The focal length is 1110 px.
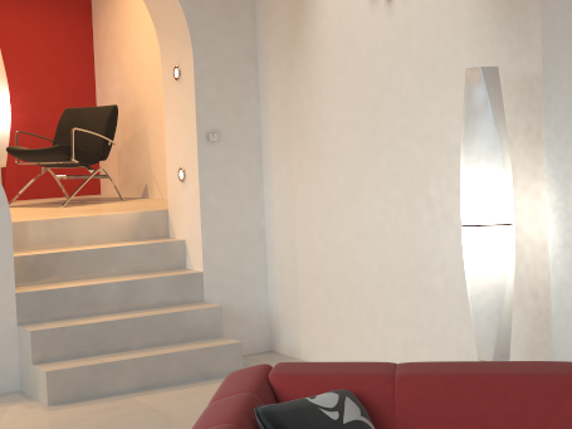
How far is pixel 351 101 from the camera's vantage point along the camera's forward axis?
6.74 meters

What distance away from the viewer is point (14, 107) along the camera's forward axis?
981 centimetres

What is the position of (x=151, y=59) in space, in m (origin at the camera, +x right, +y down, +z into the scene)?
(-1.11, -1.28, 9.13)

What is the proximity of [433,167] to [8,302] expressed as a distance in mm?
2714

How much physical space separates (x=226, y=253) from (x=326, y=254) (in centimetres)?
81

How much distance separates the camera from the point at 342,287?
22.9 ft

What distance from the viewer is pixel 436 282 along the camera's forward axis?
6.19 metres

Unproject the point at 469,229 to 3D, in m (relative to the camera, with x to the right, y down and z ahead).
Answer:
(0.84, 0.07, 5.17)

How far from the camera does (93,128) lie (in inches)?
360

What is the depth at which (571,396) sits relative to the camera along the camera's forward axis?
138 inches

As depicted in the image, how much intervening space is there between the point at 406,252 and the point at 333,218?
0.75 metres

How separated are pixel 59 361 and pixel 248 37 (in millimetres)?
2537

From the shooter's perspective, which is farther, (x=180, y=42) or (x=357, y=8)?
(x=180, y=42)

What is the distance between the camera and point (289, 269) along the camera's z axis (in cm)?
751

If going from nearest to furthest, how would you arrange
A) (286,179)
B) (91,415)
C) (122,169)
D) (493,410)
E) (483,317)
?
(493,410) → (483,317) → (91,415) → (286,179) → (122,169)

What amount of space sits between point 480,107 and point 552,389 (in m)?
1.92

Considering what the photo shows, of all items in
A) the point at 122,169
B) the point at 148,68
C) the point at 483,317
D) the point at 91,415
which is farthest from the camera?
the point at 122,169

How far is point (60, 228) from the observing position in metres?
7.48

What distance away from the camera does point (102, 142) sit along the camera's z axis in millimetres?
9022

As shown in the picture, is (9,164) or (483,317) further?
(9,164)

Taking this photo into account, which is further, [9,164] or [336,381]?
[9,164]

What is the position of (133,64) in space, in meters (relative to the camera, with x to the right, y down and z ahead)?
(-1.30, -1.28, 9.43)

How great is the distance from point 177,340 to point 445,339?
1.85 metres
